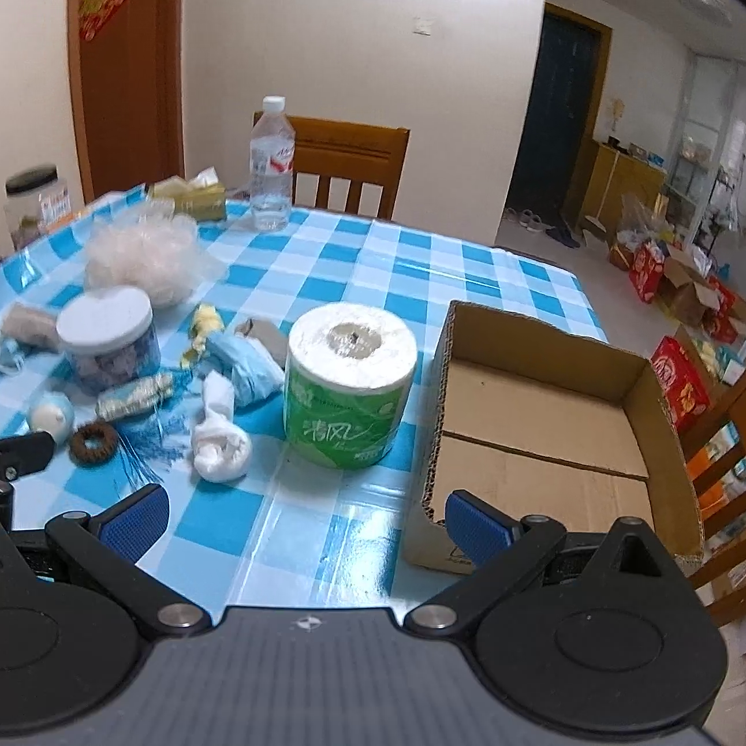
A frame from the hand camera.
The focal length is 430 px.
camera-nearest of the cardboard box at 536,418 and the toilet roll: the toilet roll
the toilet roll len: 13.1 cm
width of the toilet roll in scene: 8.9 cm
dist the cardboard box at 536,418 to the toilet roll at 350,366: 21.8 cm
